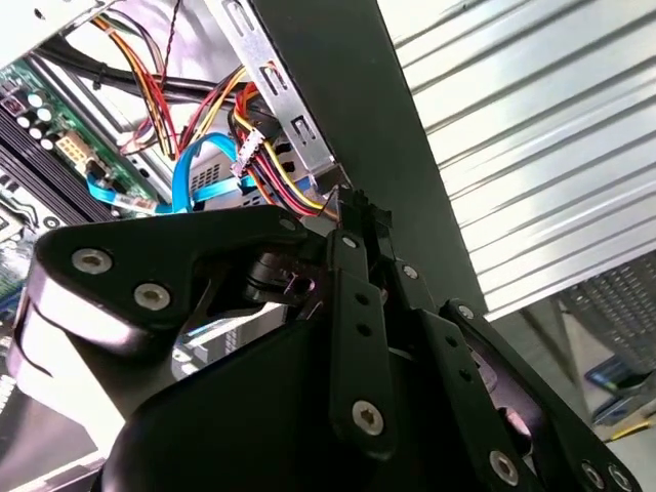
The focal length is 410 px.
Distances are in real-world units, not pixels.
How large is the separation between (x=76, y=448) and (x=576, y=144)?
1.629ft

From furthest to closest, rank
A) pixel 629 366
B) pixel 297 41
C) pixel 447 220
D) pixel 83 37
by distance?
pixel 629 366 → pixel 83 37 → pixel 447 220 → pixel 297 41

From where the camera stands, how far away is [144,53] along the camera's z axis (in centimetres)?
26.6

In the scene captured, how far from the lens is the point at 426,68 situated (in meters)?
0.323

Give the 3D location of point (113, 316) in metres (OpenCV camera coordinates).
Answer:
(-0.034, 0.011, 0.064)

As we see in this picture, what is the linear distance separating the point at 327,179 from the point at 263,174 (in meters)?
0.029

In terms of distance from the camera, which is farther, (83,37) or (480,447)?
(83,37)

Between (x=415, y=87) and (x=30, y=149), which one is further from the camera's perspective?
(x=415, y=87)

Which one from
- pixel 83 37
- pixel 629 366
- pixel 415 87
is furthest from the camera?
pixel 629 366

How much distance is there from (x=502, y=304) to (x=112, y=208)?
0.452 meters

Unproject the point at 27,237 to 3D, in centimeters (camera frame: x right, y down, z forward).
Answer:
(-24.9, -0.6, 33.4)

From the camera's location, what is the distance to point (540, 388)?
97 millimetres

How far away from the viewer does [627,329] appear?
2.314ft

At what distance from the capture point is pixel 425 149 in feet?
0.546

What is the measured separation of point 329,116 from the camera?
5.99 inches

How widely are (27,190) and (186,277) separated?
1.001ft

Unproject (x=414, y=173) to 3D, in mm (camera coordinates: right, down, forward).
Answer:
(38, -30, 173)

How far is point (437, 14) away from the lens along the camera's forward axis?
11.79 inches

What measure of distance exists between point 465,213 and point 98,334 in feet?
1.312

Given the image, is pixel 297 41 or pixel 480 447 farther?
pixel 297 41

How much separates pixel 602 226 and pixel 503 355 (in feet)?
1.459

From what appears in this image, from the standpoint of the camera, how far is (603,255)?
48.7 centimetres

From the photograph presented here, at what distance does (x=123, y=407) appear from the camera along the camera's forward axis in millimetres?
63
